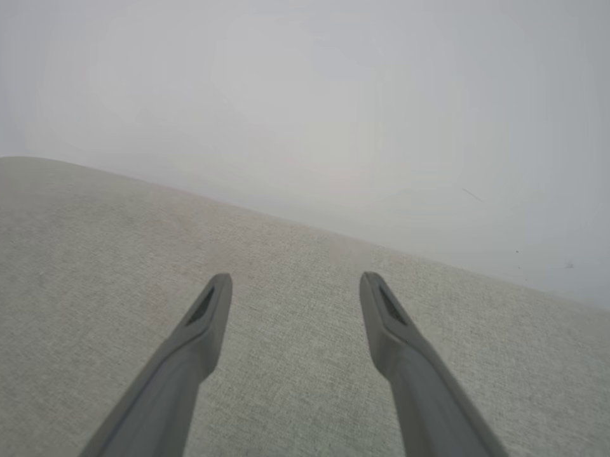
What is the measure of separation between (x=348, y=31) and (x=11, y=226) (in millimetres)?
420

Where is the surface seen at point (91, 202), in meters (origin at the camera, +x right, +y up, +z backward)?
(-0.244, 0.030, -0.345)

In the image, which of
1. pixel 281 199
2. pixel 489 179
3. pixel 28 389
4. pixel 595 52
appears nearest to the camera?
pixel 28 389

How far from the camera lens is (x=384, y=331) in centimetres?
8.2

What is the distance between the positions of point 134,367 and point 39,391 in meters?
0.054

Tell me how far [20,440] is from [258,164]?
40.5cm

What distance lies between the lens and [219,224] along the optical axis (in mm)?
326

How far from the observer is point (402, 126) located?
40.0cm

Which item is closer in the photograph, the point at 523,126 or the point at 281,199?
the point at 523,126

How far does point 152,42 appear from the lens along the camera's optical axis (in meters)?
0.436

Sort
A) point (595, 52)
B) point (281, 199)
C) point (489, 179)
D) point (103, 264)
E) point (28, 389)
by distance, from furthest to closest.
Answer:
point (281, 199) → point (489, 179) → point (595, 52) → point (103, 264) → point (28, 389)

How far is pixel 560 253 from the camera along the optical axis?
0.422 m

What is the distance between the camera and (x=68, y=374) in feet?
0.597

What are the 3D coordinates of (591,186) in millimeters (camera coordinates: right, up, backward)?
(333, 49, -372)

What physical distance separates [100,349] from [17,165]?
1.294ft

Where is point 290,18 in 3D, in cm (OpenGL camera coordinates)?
(-1.8, 25.2, -37.3)

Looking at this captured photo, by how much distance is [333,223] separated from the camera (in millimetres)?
501

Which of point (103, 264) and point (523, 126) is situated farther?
point (523, 126)

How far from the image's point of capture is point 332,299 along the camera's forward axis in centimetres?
25.0

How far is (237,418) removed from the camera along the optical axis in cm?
17.0

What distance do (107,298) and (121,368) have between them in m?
0.068

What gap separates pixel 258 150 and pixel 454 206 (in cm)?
28.7

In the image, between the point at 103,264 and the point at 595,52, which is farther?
the point at 595,52
